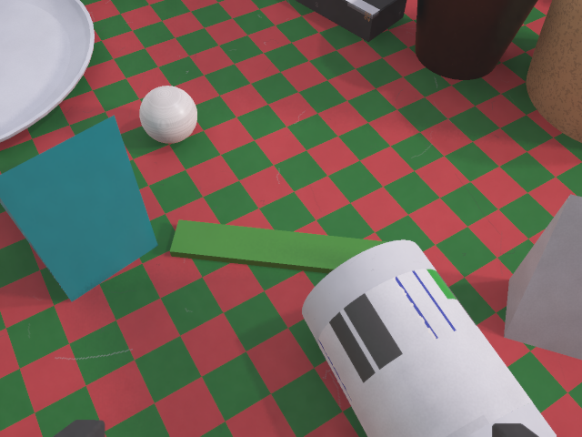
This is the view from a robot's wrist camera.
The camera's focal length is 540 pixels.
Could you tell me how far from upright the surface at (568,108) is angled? approx. 6 degrees
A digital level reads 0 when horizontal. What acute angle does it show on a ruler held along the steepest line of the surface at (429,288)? approx. 25 degrees
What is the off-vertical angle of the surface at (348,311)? approx. 49 degrees
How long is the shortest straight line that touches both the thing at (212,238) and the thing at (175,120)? approx. 51 mm
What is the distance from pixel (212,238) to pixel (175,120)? approx. 71 mm
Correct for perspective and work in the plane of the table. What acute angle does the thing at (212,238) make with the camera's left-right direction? approx. 6 degrees
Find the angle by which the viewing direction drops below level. approx. 55 degrees
